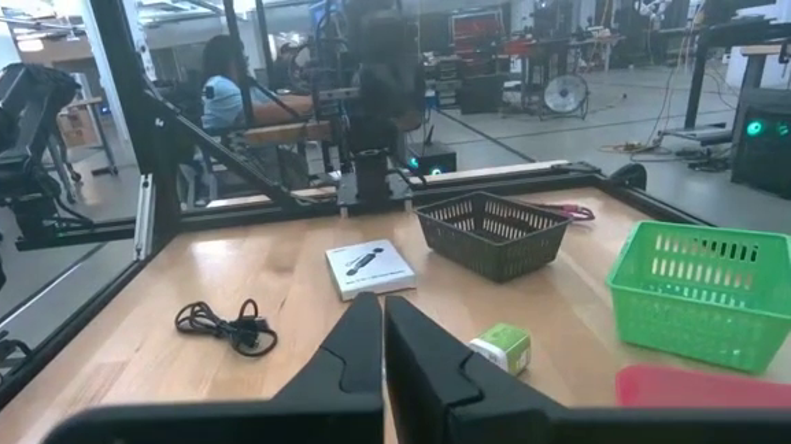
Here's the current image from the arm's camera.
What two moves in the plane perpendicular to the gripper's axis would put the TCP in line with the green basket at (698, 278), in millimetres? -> 314mm to the right / 118mm down.
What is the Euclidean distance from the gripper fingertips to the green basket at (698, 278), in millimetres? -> About 438mm.
